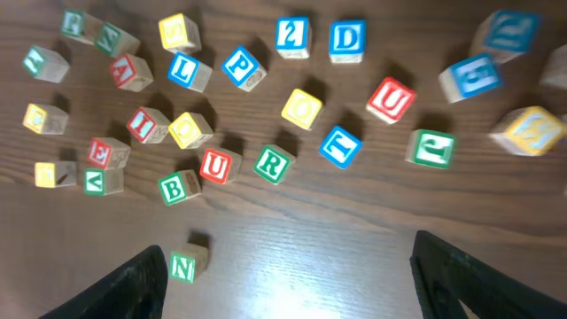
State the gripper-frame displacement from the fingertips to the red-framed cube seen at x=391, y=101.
right: 3.8 inches; up: 0.4 inches; forward: 7.1 inches
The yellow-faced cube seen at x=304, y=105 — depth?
around 10.7 inches
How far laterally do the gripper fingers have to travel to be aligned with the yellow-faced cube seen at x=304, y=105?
right: 0.8 inches
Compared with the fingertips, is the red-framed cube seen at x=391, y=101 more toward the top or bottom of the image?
top
